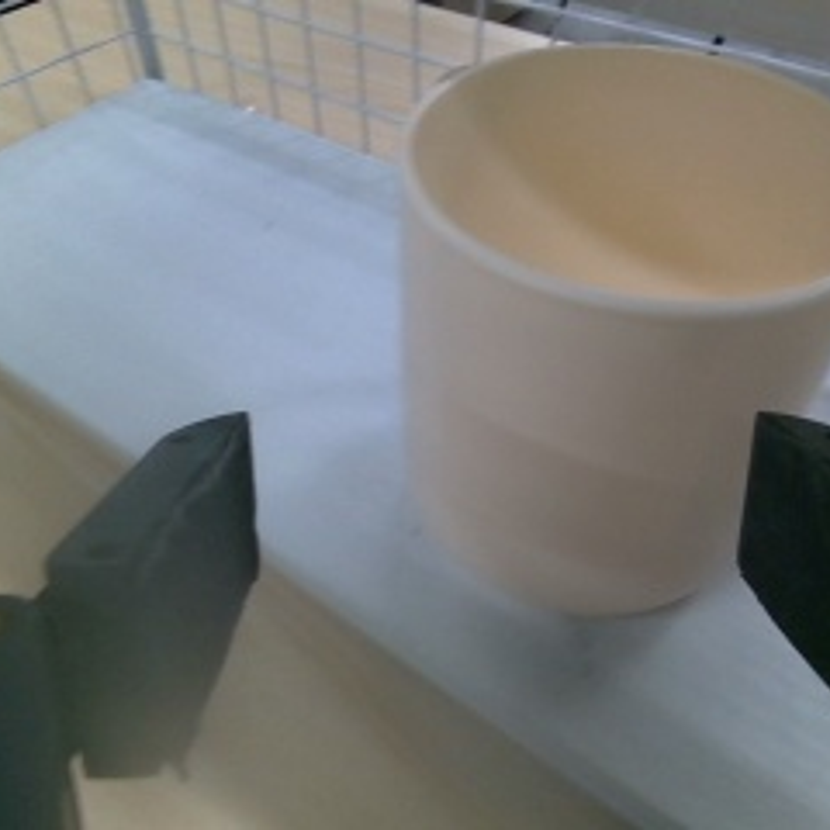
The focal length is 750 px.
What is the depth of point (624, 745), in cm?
14.8
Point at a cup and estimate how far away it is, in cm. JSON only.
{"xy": [586, 309], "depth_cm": 10.9}
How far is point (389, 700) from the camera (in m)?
0.169
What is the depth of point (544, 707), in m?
0.153
